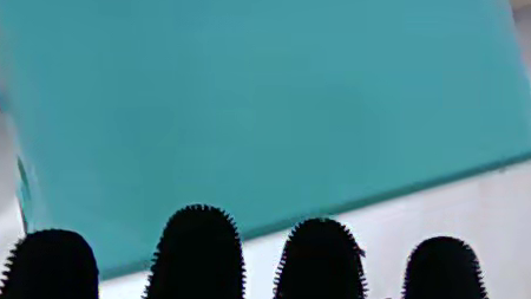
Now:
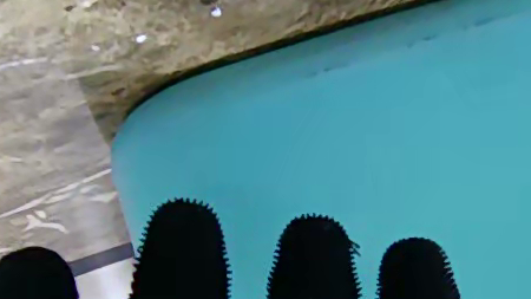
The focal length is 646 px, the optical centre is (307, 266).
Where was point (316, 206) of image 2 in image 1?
[186, 7]
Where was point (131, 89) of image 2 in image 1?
out of view
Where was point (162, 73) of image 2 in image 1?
out of view
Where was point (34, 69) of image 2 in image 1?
out of view
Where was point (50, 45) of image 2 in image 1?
out of view
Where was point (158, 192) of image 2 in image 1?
out of view
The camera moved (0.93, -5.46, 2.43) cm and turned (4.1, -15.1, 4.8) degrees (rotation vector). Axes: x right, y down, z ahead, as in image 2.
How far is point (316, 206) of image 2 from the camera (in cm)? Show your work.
Match in image 1: (186, 7)
Lens distortion: small
Without the rotation = (186, 7) rotated by (-4.1, 15.1, -4.8) degrees = (340, 67)
Parallax in y = 67 - 206 = -139 px
Pixels from centre = 67 - 266 = -199 px
Depth = (focal length × move down - pixels from centre × move ahead) / parallax = (646 × (-5.46) - (-199) × 2.43) / (-139) = (-3527.16 - (-483.57)) / (-139) = -3043.59 / (-139) = 21.9 cm
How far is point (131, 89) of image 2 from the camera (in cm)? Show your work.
Match in image 1: out of view, so can't triangulate
Estimated depth ≈ 22.3 cm
